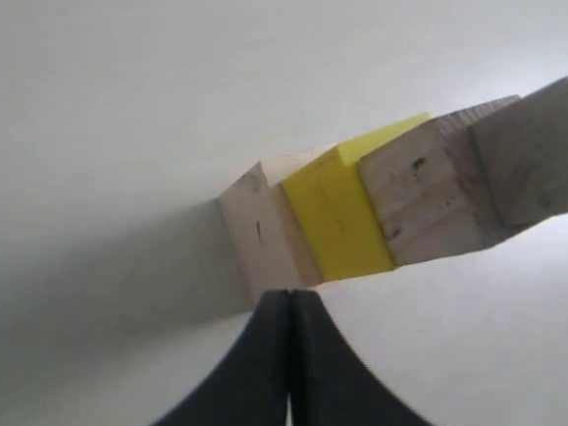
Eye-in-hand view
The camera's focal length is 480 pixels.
Query: is point [542, 415] further away than 30 cm from cam
Answer yes or no.
Result: Yes
Query: is point [129, 360] further away than 15 cm from cam
Answer yes or no.
Result: Yes
Query: is point [154, 333] further away than 40 cm from cam
Answer yes or no.
Result: No
Query: is point [496, 420] further away than 80 cm from cam
Answer yes or no.
Result: No
